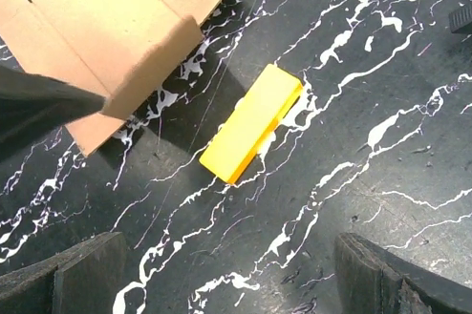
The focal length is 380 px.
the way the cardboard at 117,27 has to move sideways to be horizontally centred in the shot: right.
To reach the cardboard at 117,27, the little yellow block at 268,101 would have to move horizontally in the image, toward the left.
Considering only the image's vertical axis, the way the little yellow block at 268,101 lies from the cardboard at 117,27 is down.
